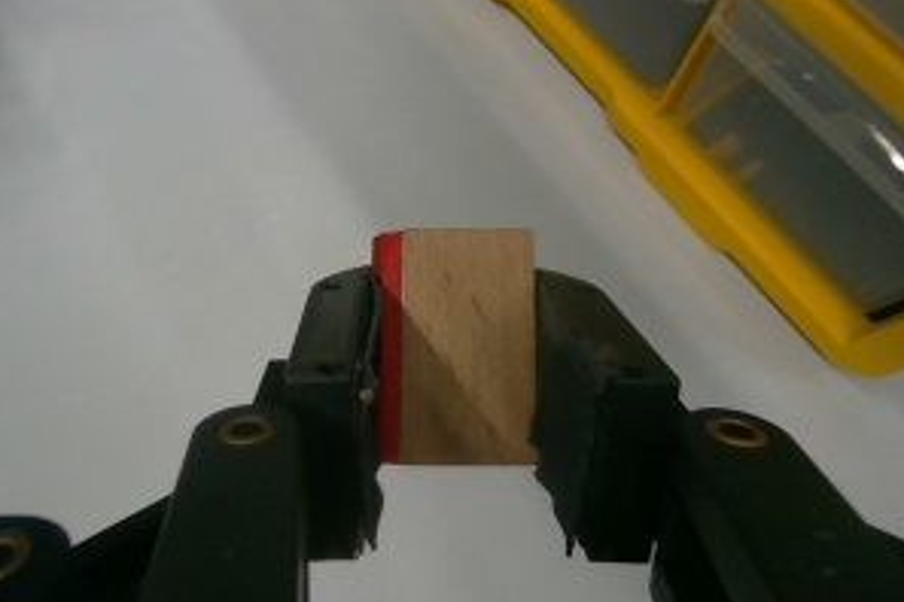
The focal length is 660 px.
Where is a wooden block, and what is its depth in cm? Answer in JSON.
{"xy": [455, 272], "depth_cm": 9.6}
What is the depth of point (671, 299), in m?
0.288
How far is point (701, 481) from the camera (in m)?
0.065
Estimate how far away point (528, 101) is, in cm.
32.3
